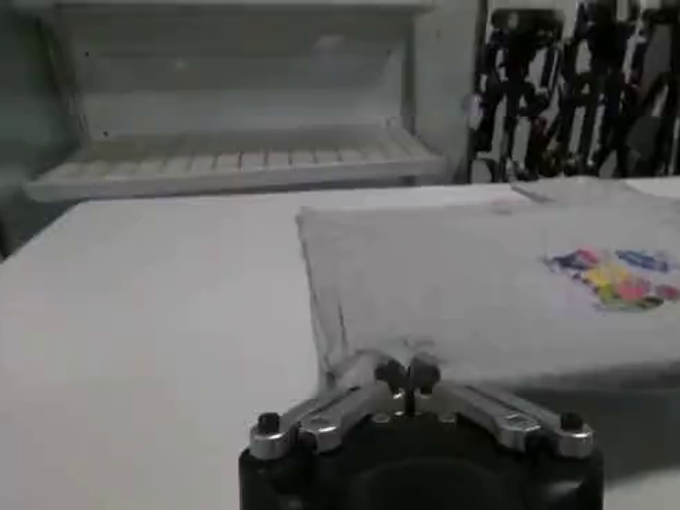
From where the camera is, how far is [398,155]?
1149 mm

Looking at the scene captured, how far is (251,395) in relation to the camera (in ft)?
1.104

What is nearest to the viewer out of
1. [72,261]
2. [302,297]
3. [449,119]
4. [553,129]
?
[302,297]

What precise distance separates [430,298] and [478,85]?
2.178ft

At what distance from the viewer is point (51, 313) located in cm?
44.1

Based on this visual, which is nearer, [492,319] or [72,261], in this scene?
[492,319]

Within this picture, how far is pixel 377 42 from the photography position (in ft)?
4.284

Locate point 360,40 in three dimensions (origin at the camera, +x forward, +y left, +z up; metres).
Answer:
(1.300, -0.062, 0.606)

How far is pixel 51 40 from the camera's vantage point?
119.3 centimetres

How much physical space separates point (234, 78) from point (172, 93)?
0.569 feet

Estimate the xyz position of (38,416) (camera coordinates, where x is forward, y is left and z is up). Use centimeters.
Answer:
(32.8, 20.6, -11.1)

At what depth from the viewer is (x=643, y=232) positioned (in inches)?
21.57

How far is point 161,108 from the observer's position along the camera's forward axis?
1305 mm

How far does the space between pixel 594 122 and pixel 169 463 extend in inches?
53.91

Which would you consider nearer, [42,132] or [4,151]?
[4,151]

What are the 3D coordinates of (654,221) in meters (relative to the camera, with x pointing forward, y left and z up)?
(0.576, -0.422, 0.046)

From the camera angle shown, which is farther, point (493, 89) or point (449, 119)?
point (493, 89)

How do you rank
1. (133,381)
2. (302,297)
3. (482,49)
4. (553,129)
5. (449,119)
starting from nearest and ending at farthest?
(133,381) → (302,297) → (482,49) → (449,119) → (553,129)

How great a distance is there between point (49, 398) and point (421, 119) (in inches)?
44.39

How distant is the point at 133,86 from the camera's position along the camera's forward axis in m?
1.274

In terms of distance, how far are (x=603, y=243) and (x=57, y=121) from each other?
50.07 inches

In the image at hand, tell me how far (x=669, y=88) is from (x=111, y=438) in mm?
1614

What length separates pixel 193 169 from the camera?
3.504ft
